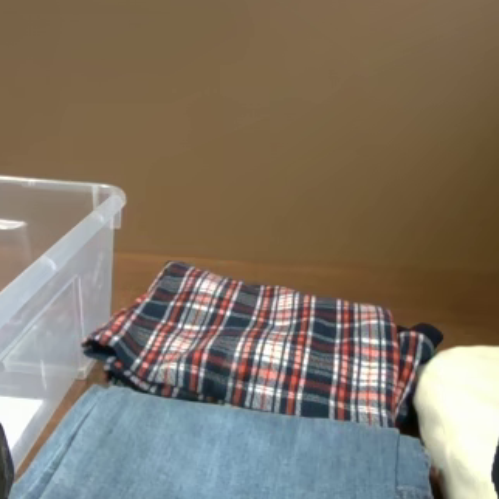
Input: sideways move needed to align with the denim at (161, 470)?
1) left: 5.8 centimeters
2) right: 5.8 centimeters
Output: 1) left: 5.8 centimeters
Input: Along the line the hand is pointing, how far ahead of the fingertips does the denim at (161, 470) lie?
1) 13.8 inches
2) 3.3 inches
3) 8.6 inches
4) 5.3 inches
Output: 4) 5.3 inches
